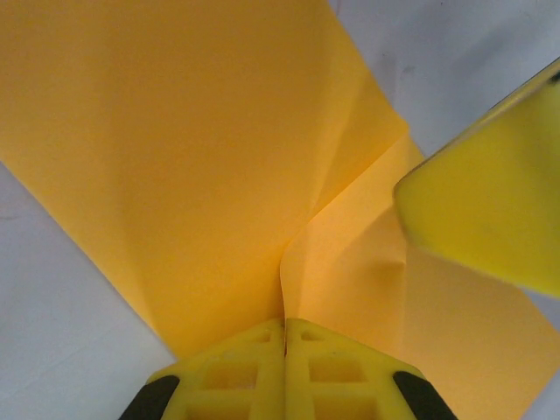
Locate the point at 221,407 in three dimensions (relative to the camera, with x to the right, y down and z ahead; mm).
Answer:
(-10, 35, 60)

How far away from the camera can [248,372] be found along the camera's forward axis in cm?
7.3

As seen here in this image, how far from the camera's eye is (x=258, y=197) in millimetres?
97

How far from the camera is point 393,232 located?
0.373ft

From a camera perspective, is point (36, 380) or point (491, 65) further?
point (491, 65)

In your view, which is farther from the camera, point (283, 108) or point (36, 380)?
point (283, 108)

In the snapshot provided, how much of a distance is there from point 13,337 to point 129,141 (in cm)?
5.0

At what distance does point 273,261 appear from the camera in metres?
0.097

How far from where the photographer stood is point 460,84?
0.131 m

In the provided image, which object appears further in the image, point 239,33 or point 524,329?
point 524,329

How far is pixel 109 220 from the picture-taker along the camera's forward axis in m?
0.082

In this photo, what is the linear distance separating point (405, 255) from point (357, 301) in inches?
0.93

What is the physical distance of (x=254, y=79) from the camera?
3.87 inches

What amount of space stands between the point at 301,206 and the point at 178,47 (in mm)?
55

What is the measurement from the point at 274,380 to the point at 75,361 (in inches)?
1.90

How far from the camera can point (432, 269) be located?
11.9 cm

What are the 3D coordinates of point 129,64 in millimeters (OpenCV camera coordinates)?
(-38, -36, 86)

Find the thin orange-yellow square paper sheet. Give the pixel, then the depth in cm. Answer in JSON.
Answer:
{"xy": [176, 149], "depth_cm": 8.9}
